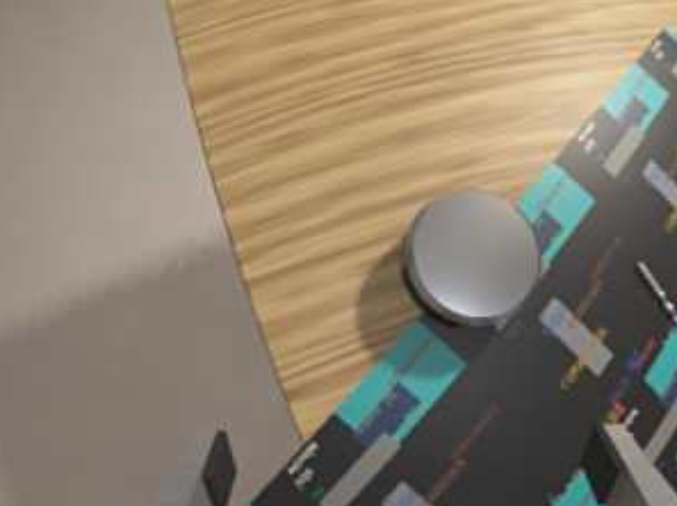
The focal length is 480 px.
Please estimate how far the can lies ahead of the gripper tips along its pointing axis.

Approximately 7.0 inches.

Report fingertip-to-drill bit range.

Something like 11.6 inches.

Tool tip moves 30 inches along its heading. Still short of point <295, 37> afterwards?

no

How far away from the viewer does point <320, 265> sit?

12.0 inches or so.

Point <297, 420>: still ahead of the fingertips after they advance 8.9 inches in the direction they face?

no

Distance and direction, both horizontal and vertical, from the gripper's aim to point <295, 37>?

Jog 2.8 inches to the left and 4.3 inches up.

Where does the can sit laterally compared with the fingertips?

1.8 inches to the right.

